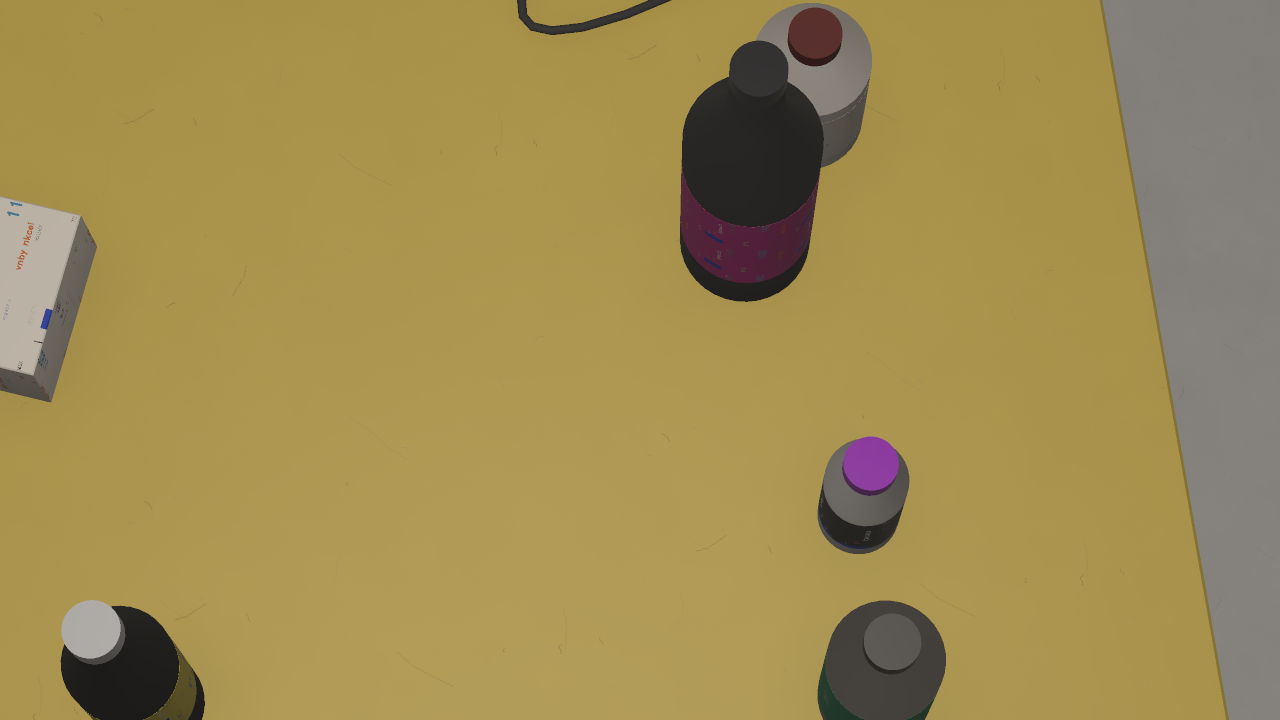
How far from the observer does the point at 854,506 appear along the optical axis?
6.512ft

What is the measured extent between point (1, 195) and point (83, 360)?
0.11m

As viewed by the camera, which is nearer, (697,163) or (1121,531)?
(697,163)

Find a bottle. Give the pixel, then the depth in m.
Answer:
[126, 666], 1.880 m

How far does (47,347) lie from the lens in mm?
2061

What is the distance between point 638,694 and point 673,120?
1.125 feet

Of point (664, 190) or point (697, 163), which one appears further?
point (664, 190)

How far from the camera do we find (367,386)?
6.910ft

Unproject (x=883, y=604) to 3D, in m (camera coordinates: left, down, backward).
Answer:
(-0.130, 0.131, -1.947)

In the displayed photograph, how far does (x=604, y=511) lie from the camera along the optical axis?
208.7 centimetres

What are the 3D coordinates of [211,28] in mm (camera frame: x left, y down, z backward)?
(255, -197, -2163)

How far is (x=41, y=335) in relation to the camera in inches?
80.64

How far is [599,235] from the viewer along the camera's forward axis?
2129 mm

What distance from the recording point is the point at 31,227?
6.773 ft

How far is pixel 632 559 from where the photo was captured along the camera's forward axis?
208.0cm

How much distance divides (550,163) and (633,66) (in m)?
0.08

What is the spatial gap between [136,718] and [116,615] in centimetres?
11.2
